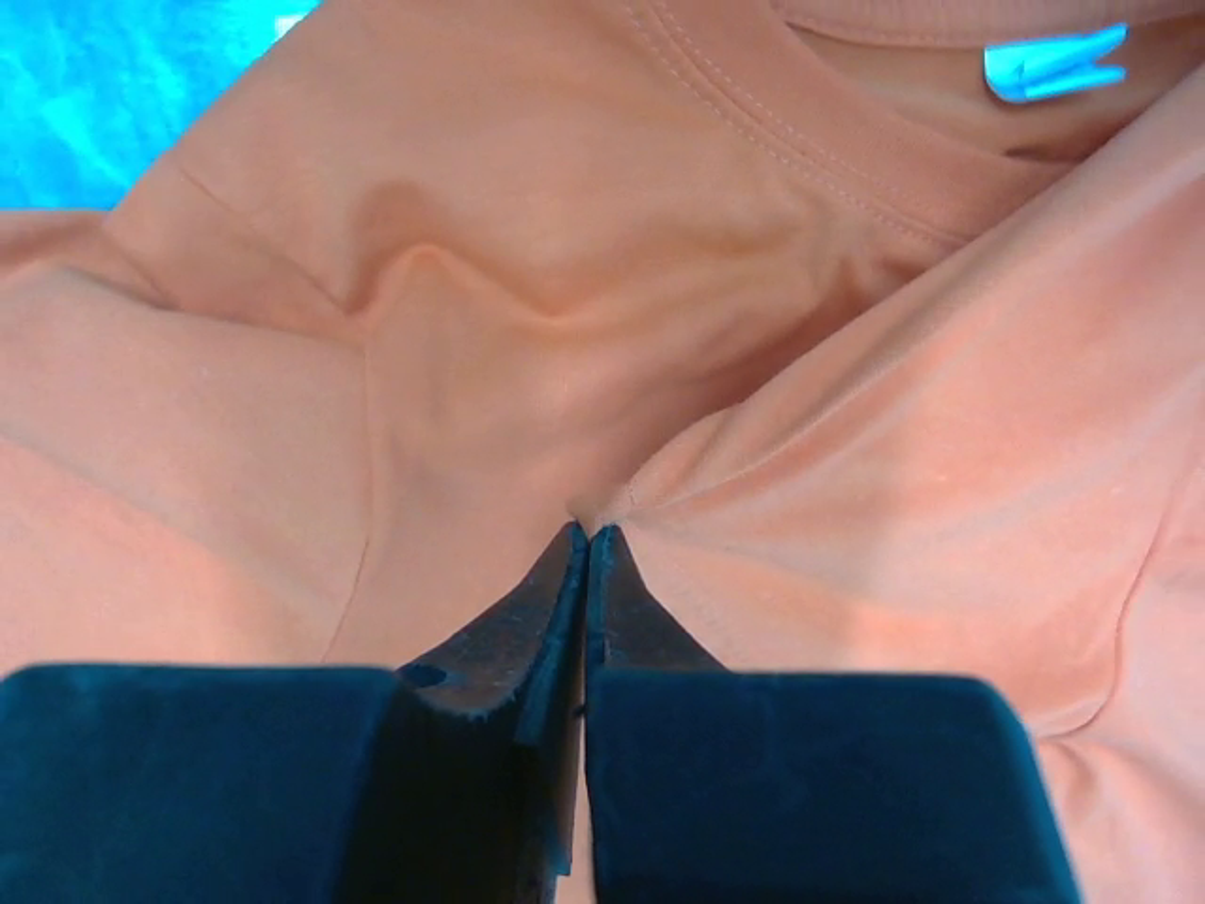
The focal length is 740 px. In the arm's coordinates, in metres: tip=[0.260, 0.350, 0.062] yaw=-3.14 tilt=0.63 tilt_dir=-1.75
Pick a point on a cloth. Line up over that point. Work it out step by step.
Cloth: at (680, 272)
Going straight down, the gripper lands at: (576, 473)
Error right in the image ≈ 0.025 m
Error up in the image ≈ 0.052 m
Image right, in the arm's axes = (cos(yaw), sin(yaw)) = (cos(-3.14), sin(-3.14)) = (-1.000, -0.002)
Image up, in the arm's axes = (-sin(yaw), cos(yaw)) = (0.002, -1.000)
Move = error right · image right + error up · image up = 0.025 · (-1.000, -0.002) + 0.052 · (0.002, -1.000) = (-0.025, -0.052) m
Goal = tip + move = (0.260, 0.350) + (-0.025, -0.052) = (0.235, 0.298) m
Distance to move = √((-0.025)² + (-0.052)²) = 0.058 m
Lined up before moving (within 0.02 m)? 0.058 ≥ 0.02, so no
